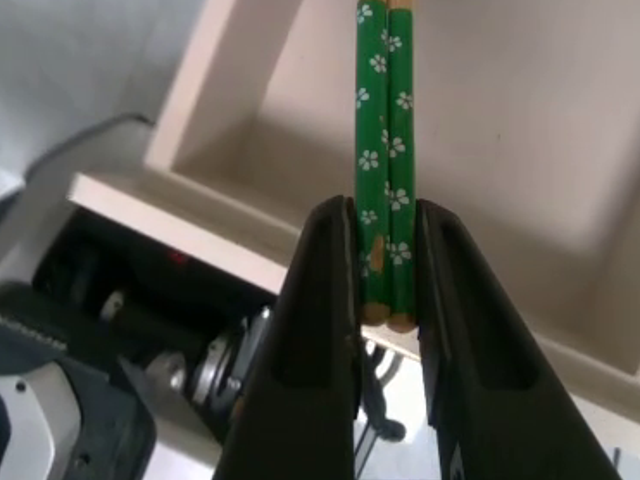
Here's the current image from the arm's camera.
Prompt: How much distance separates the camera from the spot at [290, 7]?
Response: 18.0 in.

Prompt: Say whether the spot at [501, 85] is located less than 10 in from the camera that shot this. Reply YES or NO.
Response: NO.

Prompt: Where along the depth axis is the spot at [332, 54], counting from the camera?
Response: 19.2 in.

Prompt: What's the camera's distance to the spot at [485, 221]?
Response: 19.0 in.

